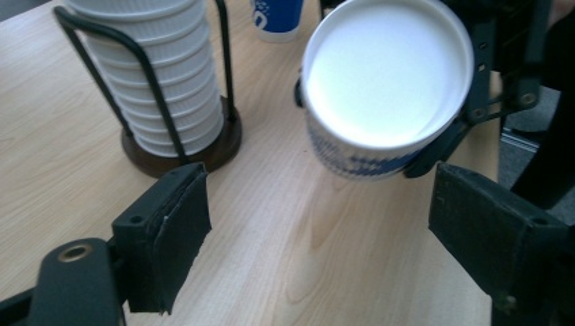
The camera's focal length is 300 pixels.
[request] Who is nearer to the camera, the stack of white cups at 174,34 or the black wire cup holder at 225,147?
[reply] Going with the stack of white cups.
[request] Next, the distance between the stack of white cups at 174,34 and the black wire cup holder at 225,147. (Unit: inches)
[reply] Just about 4.3 inches.
